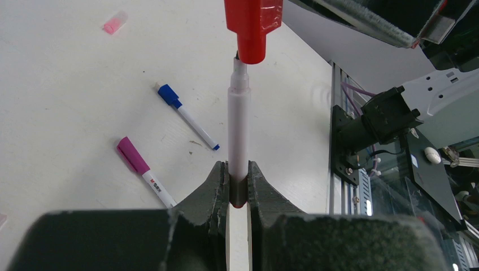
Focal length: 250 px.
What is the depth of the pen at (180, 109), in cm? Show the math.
Real size ≈ 10.3 cm
Opposite edges: (161, 86), (215, 149)
Size in the image = √((215 - 161)² + (149 - 86)²) = 83 px
Distance = focal length × real size / size in the image = 250 × 10.3 / 83 = 31.0 cm
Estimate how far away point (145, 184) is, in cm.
24.6
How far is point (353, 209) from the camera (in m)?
0.437
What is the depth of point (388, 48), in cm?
66.0
